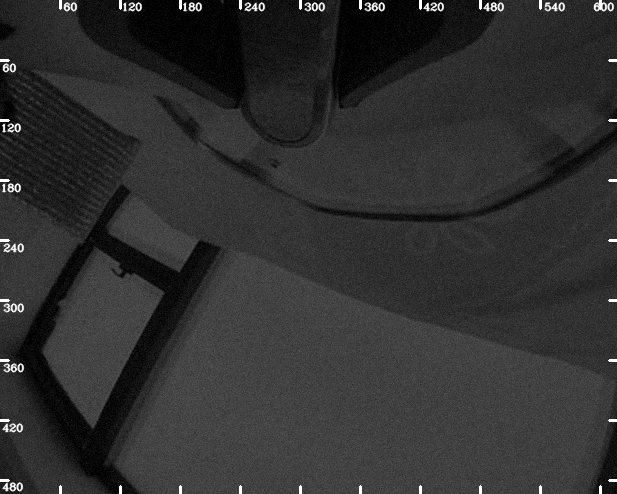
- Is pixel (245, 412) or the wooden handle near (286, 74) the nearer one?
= wooden handle near (286, 74)
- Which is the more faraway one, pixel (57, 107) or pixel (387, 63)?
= pixel (57, 107)
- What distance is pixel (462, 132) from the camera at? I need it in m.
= 0.159
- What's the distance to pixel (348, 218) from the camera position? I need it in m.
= 0.321
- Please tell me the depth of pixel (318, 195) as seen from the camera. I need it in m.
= 0.305
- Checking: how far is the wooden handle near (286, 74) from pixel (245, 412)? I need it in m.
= 0.990
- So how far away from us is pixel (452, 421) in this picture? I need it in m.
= 0.692
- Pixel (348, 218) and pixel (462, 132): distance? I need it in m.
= 0.176
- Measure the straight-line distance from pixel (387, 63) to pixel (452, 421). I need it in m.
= 0.951
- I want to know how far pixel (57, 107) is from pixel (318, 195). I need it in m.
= 0.255
